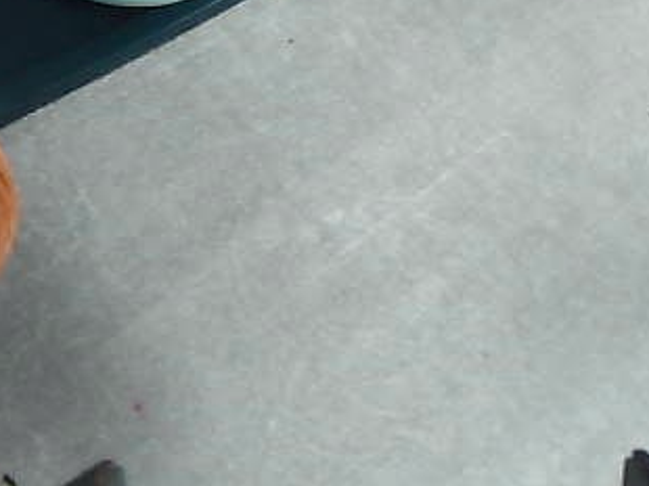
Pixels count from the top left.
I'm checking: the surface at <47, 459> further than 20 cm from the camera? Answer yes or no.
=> yes
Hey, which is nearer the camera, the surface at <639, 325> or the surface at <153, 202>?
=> That's the surface at <153, 202>.
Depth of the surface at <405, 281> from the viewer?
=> 36.2 cm, roughly.
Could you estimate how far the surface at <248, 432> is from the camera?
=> Its depth is about 31.9 cm.
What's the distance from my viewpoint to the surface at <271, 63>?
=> I'd estimate 38.0 cm.
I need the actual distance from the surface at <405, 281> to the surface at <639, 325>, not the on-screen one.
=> Best guess: 10.9 cm.
